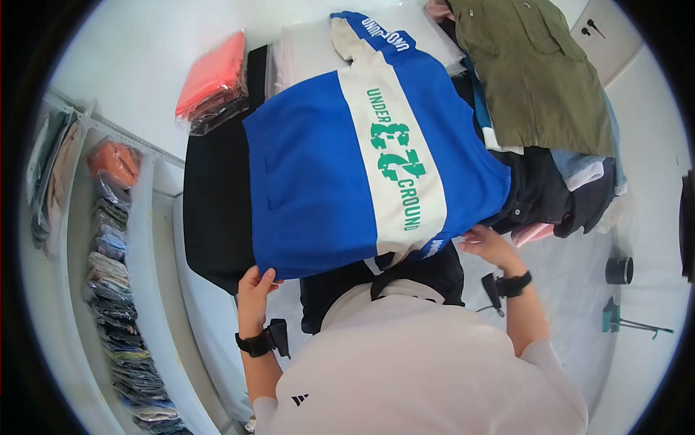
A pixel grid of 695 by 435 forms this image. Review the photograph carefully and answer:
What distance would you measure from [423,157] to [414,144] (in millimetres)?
30

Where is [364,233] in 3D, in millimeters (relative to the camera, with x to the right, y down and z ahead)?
(9, 13, 370)

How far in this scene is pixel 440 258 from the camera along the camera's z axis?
0.518m

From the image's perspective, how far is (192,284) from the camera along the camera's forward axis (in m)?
0.910

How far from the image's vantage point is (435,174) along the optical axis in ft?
1.149

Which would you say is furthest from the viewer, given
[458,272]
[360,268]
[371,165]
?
[360,268]

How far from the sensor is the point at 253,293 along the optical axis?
1.099 feet

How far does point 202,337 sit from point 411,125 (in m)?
1.348

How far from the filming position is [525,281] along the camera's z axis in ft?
0.989

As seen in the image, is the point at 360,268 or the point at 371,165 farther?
the point at 360,268

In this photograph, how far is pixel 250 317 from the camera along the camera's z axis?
1.036ft

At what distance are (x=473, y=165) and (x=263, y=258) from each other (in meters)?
0.398

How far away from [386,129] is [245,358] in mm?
472

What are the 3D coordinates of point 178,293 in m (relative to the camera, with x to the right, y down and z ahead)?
(-1.092, 0.409, 0.967)

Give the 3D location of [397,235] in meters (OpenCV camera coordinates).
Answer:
(0.064, 0.016, 0.370)

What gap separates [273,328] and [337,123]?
1.256 feet

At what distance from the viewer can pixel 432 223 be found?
0.375 m

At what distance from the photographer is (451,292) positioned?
469mm

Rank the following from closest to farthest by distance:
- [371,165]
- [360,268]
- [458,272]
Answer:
[371,165] → [458,272] → [360,268]

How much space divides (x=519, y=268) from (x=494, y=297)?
0.079 meters

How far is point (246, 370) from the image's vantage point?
0.294 m

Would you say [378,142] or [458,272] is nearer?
[378,142]
